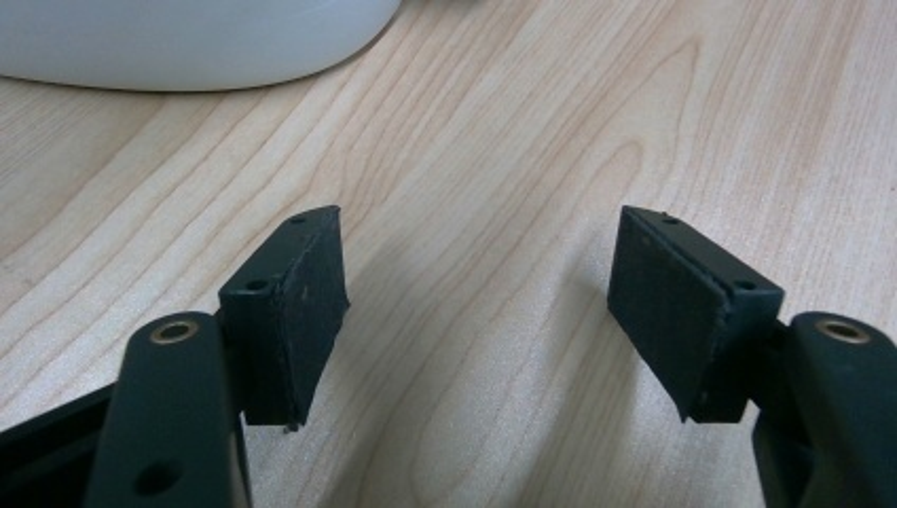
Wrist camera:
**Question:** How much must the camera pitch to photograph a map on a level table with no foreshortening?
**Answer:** 26 degrees

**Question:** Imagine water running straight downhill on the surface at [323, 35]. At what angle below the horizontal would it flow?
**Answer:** 90 degrees

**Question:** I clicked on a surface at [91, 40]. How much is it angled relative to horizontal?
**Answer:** 78 degrees

